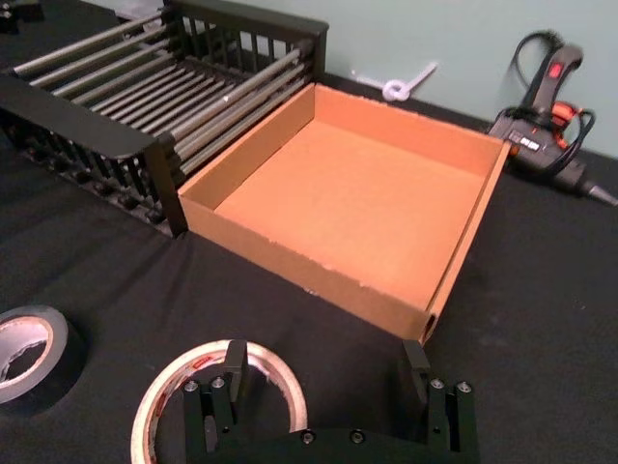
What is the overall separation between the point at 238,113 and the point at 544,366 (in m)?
0.28

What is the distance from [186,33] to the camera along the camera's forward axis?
1.523 ft

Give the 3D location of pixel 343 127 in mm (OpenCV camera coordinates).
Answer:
(34, -117, 401)

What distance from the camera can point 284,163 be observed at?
36.1 cm

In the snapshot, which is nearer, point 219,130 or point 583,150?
point 219,130

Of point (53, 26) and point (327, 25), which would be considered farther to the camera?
point (53, 26)

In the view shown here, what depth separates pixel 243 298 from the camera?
263 mm

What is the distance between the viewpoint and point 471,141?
33.8cm

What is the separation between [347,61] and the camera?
473mm

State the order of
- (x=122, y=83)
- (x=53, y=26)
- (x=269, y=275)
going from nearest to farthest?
(x=269, y=275) → (x=122, y=83) → (x=53, y=26)

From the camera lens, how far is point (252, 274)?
0.28 meters

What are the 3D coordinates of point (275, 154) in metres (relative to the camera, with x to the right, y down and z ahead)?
(-0.035, -0.082, 0.371)

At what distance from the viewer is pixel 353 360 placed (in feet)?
0.77

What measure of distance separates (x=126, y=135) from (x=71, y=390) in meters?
0.16

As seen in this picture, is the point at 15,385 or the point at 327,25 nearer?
the point at 15,385

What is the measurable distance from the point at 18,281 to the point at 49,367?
0.350 feet

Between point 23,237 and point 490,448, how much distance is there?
36.0 centimetres

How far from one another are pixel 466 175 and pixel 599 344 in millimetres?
174

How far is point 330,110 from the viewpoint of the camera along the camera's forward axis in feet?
1.30

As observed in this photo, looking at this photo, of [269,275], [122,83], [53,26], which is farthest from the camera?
[53,26]

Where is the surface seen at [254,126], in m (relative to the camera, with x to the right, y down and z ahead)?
(-0.051, -0.101, 0.343)

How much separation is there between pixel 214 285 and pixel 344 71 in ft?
1.13

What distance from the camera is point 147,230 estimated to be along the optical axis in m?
0.31
